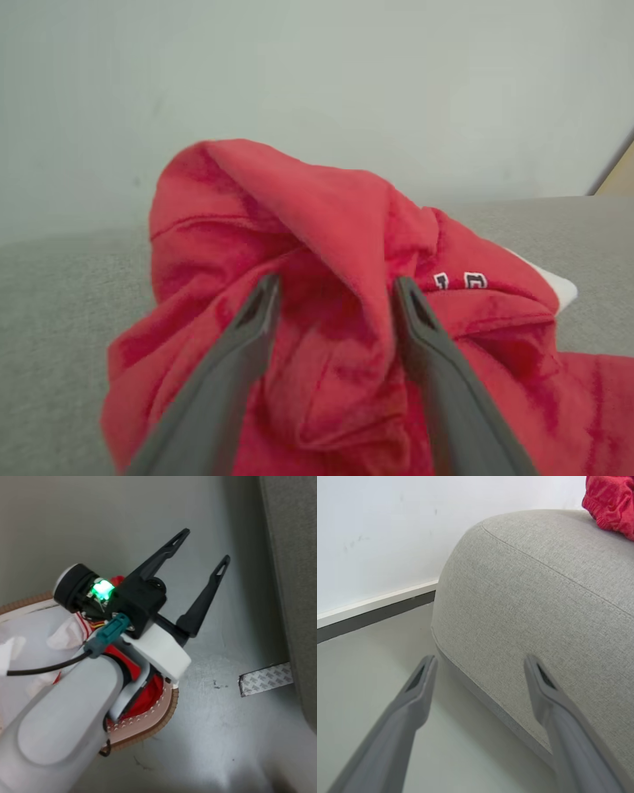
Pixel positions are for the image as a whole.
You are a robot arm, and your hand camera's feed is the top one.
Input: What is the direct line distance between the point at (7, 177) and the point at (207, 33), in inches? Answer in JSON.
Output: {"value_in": 10.0}
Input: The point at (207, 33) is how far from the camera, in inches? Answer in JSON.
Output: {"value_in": 13.5}
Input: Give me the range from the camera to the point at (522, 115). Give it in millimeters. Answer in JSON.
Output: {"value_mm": 568}
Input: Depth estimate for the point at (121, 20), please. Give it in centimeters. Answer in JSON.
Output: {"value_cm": 31.4}
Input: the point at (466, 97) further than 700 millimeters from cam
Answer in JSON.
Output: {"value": false}
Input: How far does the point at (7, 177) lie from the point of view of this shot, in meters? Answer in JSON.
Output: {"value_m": 0.348}
